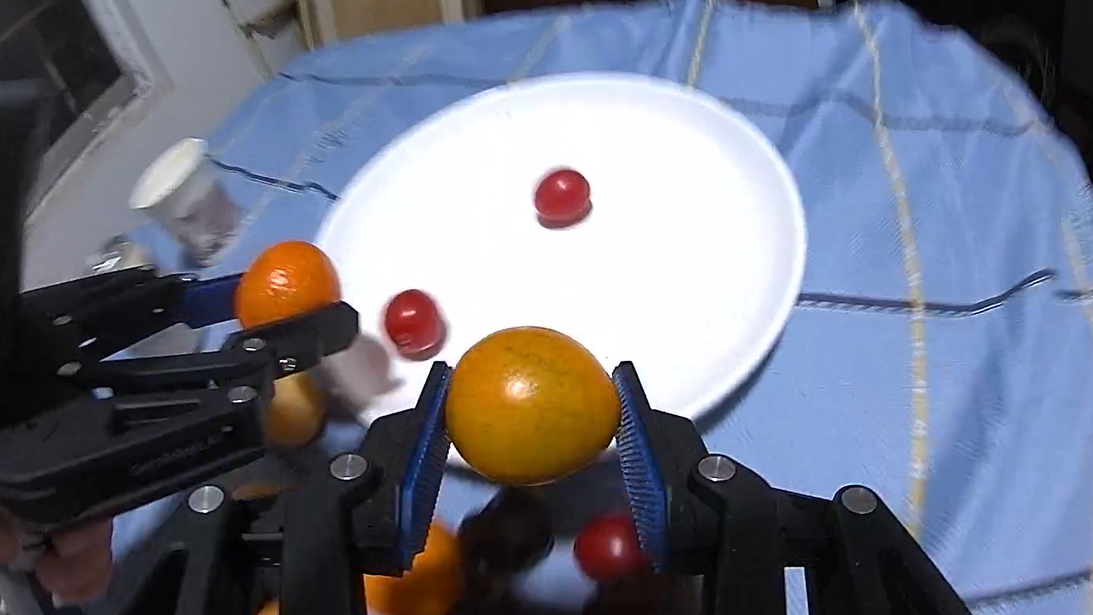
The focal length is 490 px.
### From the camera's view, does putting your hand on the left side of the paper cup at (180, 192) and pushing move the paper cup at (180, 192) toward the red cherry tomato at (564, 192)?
yes

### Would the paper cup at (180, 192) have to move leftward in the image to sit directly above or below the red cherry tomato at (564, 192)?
no

